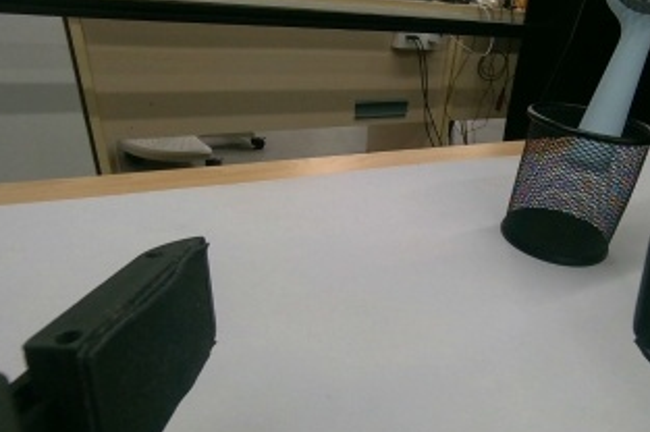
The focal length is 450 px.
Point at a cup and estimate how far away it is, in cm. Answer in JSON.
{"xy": [580, 167], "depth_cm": 29.4}
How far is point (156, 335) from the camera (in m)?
0.070
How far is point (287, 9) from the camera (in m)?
1.019
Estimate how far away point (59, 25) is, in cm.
104.7
